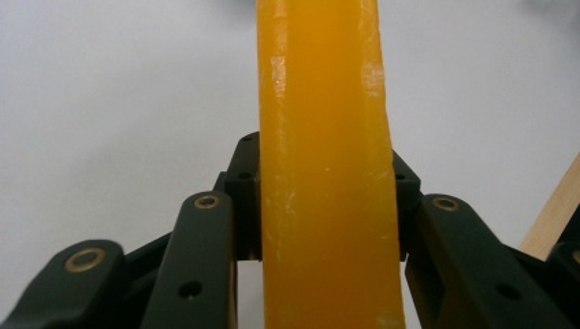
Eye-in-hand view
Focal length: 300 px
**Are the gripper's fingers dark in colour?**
Yes, they are

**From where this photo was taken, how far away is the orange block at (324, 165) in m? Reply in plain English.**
The orange block at (324, 165) sits 0.072 m from the camera.

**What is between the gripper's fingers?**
A long orange-yellow bar

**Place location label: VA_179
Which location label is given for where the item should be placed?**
The item should be placed at the location labelled VA_179.

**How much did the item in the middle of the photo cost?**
Can't tell from the photo

